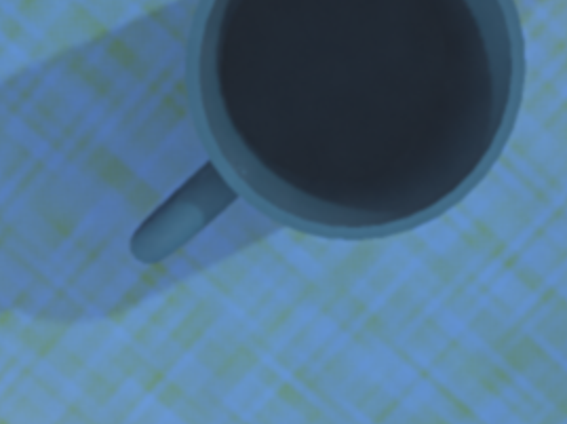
- I want to know how far the mug near (346, 74) is from the camera. Give it in cm. Just the number.
= 28.2
- Quick one: depth of the spot at pixel (296, 106) in cm? Just the number.
= 28.3
- which of the spot at pixel (502, 112) and the spot at pixel (270, 224) does the camera see from farther away
= spot at pixel (270, 224)
- What's the depth of the spot at pixel (468, 161) in this frame in cm? Just the number.
= 21.5
- i need the depth for the spot at pixel (321, 382)
Give it in cm. Just the number.
= 30.3
- Distance, the spot at pixel (361, 159) to the spot at pixel (468, 161) in cm? Just the number.
= 7.4
- What's the camera depth reading for the spot at pixel (361, 159) in cm? Just the number.
= 28.6
- Find the real distance, not the image one, between the mug near (346, 74) and the spot at pixel (270, 224). Give it in cm. Just the number.
= 5.3
